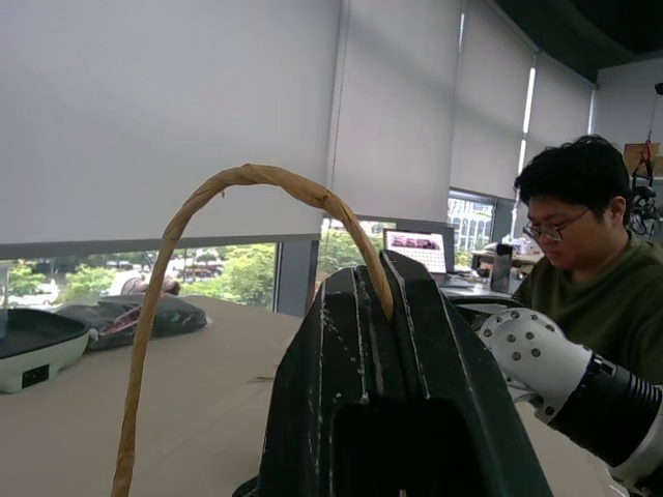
1. Is the separation between the surface at <601, 140> and the camera under 60 centimeters?
No.
2. Can you tell how far the surface at <146, 332> is from the camera, in centimetres? Leave out the unit.
11.3
3. How far is the surface at <146, 332> located from the surface at <598, 483>, in centimetres? Leave out the unit.
43.6
4. Tell me how far into the scene the surface at <538, 379> sits, measured from the camera. Answer in centimetres. Leave out the unit.
24.6
